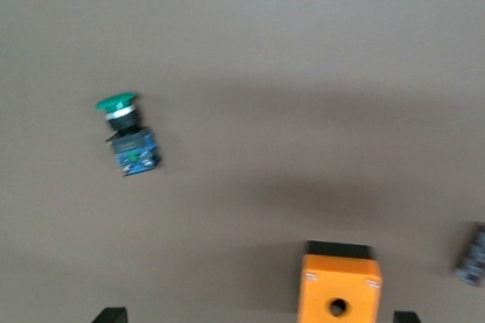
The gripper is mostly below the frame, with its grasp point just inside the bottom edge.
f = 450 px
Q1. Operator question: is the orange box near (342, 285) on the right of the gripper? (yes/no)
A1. yes

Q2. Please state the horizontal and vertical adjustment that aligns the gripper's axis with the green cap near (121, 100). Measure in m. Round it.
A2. 0.15 metres left, then 0.08 metres up

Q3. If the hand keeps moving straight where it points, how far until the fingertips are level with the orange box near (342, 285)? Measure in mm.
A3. 265 millimetres

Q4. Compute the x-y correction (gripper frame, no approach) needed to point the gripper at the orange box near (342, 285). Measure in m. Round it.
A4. 0.06 metres right, then 0.10 metres down

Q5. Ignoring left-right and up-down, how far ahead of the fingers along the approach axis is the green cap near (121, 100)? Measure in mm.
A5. 275 millimetres

